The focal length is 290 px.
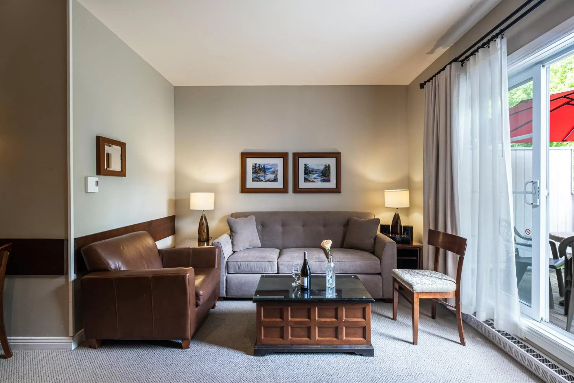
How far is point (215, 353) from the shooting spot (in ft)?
7.41

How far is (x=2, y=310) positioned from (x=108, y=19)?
2537 millimetres

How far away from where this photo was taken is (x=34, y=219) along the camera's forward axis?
230 centimetres

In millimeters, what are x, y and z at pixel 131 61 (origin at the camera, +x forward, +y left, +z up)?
(3154, 1706, 1426)

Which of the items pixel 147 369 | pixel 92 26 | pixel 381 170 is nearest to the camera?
pixel 147 369

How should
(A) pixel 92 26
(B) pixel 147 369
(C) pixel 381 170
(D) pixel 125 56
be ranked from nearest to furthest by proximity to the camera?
(B) pixel 147 369 < (A) pixel 92 26 < (D) pixel 125 56 < (C) pixel 381 170

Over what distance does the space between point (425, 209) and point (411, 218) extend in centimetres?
86

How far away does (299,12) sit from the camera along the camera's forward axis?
250cm

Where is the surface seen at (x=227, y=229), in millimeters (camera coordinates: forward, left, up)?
(4336, 888, -569)

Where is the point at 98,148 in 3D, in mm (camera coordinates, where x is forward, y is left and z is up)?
(2588, 1690, 382)

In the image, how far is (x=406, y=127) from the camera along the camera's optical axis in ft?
14.0

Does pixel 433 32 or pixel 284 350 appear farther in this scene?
pixel 433 32

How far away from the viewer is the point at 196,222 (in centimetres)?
430

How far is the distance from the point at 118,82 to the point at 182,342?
8.40 ft

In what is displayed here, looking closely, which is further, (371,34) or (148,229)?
(148,229)

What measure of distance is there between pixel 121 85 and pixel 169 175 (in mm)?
1439

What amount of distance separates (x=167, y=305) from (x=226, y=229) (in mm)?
2164

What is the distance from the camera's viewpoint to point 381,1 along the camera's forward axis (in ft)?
7.72

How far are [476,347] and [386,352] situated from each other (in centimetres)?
75

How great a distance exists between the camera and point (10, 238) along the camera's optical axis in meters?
2.30

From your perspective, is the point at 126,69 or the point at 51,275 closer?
the point at 51,275

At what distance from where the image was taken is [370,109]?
426 cm

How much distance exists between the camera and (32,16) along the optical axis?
231 centimetres
